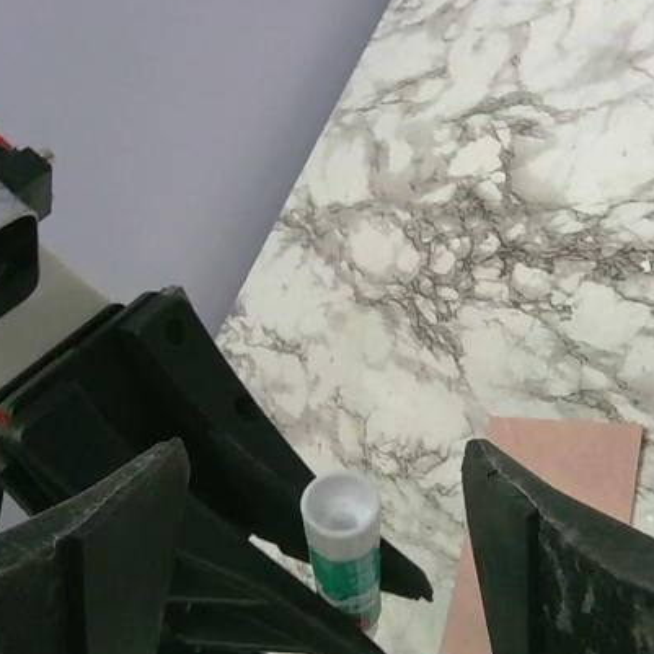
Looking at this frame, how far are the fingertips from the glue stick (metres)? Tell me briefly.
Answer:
Roughly 0.027 m.
